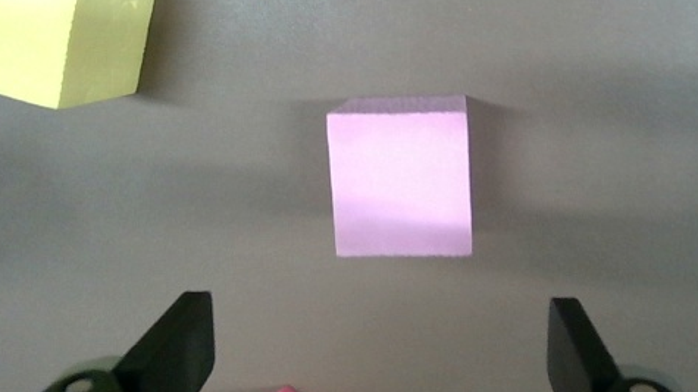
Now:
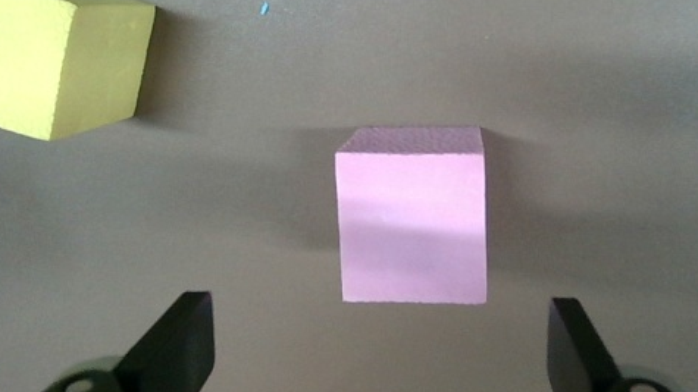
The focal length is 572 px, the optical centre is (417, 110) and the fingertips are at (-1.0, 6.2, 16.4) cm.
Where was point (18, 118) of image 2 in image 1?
[28, 88]
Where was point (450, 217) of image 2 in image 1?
[435, 173]
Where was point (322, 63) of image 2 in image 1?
[315, 38]
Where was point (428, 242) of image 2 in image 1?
[415, 198]
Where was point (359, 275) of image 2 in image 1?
[351, 228]
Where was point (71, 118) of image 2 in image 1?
[78, 88]
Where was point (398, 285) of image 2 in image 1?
[389, 238]
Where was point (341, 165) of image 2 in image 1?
[332, 125]
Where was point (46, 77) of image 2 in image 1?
[54, 49]
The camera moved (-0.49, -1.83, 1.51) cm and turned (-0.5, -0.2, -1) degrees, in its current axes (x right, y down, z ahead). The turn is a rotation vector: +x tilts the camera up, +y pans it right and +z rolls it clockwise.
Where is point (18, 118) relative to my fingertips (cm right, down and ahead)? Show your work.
Match in image 1: (28, 88)
Lens distortion: small
Corrected for the turn = (28, 88) rotated by (0.5, 0.2, 1) degrees = (31, 76)
Parallax in y = 76 - 118 = -42 px
Pixels from centre = 76 - 110 = -34 px
Depth = (focal length × move down - pixels from centre × move ahead) / parallax = (572 × (-1.83) - (-34) × 1.51) / (-42) = (-1046.76 - (-51.34)) / (-42) = -995.42 / (-42) = 23.7 cm
Right of the camera ≈ -16.7 cm
Down from the camera ≈ 0.3 cm
From the fingertips = (right, down, depth) - fingertips = (-16.7, 0.3, 23.7) - (-1.0, 6.2, 16.4) = (-15.7, -5.9, 7.3) cm
Between the fingers? no
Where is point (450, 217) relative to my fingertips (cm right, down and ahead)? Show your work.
Match in image 1: (435, 173)
Lens distortion: small
Corrected for the turn = (435, 173) rotated by (0.5, 0.2, 1) degrees = (436, 168)
Parallax in y = 168 - 217 = -49 px
Pixels from centre = 168 - 110 = 58 px
Depth = (focal length × move down - pixels from centre × move ahead) / parallax = (572 × (-1.83) - 58 × 1.51) / (-49) = (-1046.76 - 87.58) / (-49) = -1134.34 / (-49) = 23.1 cm
Right of the camera = (x - centre x) × depth / focal length = (450 - 417) × 23.1 / 572 = 1.3 cm
Down from the camera = (y - centre y) × depth / focal length = (217 - 110) × 23.1 / 572 = 4.3 cm
From the fingertips = (right, down, depth) - fingertips = (1.3, 4.3, 23.1) - (-1.0, 6.2, 16.4) = (2.3, -1.9, 6.7) cm
Between the fingers? no
